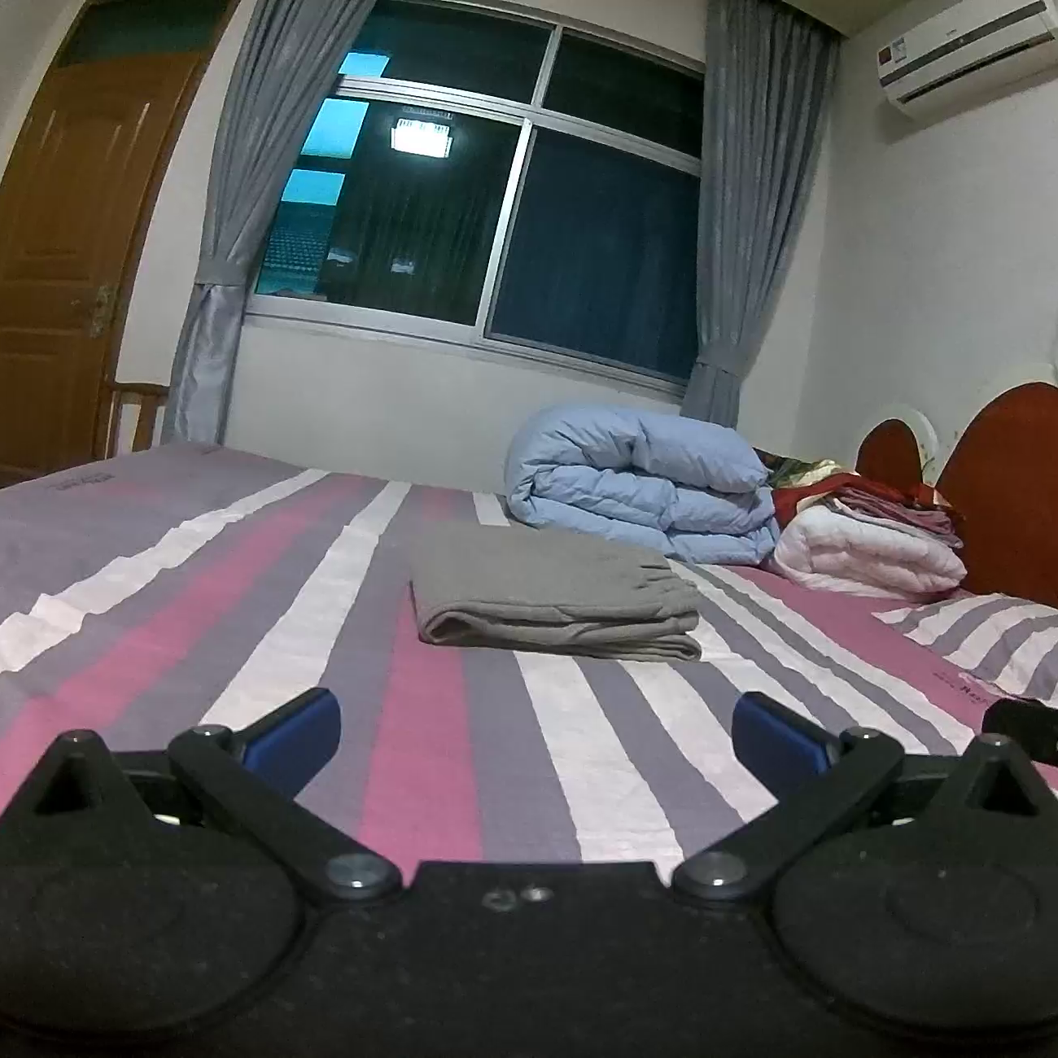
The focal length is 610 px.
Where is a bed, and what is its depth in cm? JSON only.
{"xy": [145, 587], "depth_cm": 45.5}
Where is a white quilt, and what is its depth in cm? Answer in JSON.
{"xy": [869, 558], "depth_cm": 114.2}
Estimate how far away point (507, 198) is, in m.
1.823
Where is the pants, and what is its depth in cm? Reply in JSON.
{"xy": [553, 598], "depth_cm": 54.1}
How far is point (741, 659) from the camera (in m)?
0.602
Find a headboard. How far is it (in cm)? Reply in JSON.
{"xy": [1042, 487], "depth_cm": 98.5}
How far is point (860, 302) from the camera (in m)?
1.775
